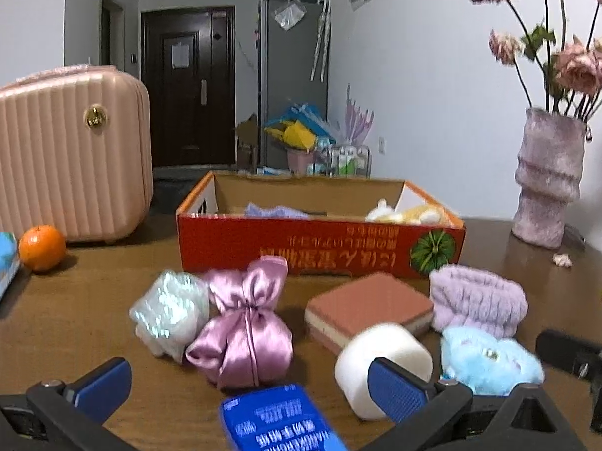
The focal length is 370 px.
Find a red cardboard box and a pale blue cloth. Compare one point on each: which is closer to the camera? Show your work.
Red cardboard box: pixel (316, 247), depth ≈ 39.8 cm
Pale blue cloth: pixel (170, 310), depth ≈ 26.4 cm
Comparison: 26.4 < 39.8
Closer: pale blue cloth
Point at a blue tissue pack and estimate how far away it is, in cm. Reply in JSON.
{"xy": [281, 424], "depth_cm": 19.6}
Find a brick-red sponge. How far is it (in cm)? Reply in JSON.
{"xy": [369, 312], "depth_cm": 29.4}
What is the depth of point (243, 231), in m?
0.39
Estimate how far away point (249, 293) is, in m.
0.28
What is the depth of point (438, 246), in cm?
38.7
